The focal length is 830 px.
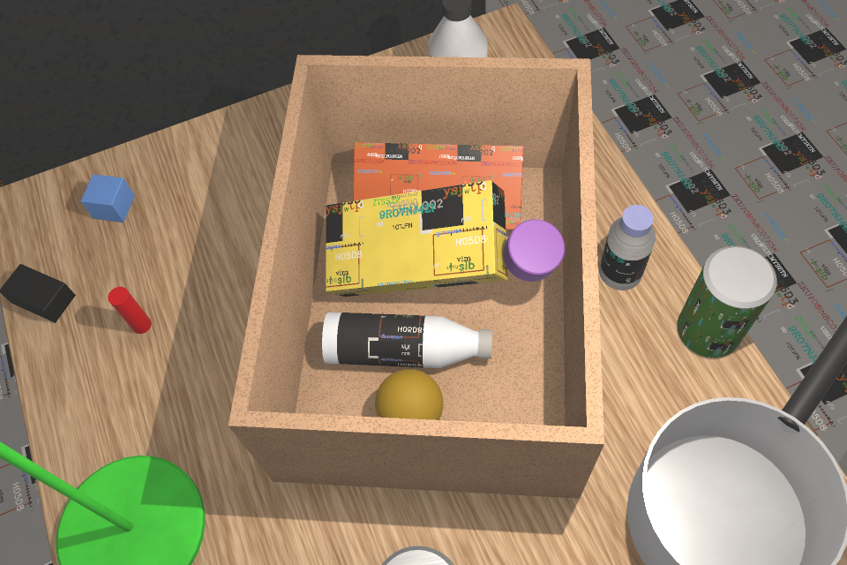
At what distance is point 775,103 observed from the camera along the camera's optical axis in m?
1.860

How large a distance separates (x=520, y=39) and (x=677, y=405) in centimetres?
52.2

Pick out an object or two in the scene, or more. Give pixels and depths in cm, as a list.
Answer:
- box [416,240]: 83.6 cm
- bottle [627,248]: 83.1 cm

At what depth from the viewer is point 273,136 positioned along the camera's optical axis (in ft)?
3.370

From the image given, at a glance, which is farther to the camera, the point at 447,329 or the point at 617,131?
the point at 617,131

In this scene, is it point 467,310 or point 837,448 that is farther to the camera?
point 837,448

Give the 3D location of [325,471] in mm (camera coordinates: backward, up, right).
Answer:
(-774, -177, -92)

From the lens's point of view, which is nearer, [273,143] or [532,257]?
[532,257]

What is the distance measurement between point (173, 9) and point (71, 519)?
62.4 centimetres

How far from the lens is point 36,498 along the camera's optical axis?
151.8 cm

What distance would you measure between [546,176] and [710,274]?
0.266m

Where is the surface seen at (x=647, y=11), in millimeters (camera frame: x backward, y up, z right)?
(-2014, 656, 543)

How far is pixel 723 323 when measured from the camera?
2.579 ft

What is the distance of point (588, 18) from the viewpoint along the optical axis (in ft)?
6.604

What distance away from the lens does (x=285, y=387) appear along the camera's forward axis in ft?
2.636

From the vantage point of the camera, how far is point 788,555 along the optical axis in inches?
29.85

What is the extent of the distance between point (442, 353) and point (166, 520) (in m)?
0.309

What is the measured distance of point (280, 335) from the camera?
77.6 centimetres
